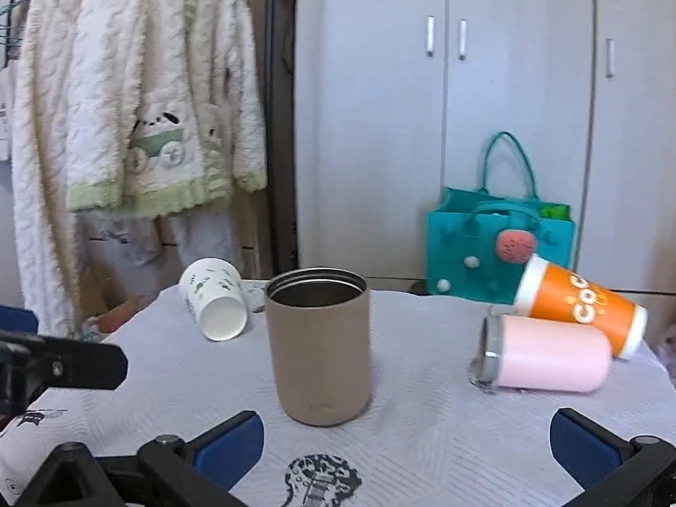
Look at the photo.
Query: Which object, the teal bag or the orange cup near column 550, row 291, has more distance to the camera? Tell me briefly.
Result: The more distant is the teal bag.
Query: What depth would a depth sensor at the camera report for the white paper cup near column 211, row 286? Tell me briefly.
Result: The camera is 430 mm from the white paper cup near column 211, row 286.
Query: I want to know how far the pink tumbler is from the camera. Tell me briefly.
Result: Maybe 356 mm.
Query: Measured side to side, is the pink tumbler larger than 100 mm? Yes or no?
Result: no
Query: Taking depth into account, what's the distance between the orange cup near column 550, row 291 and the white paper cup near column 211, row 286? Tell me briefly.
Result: I'd say 346 mm.
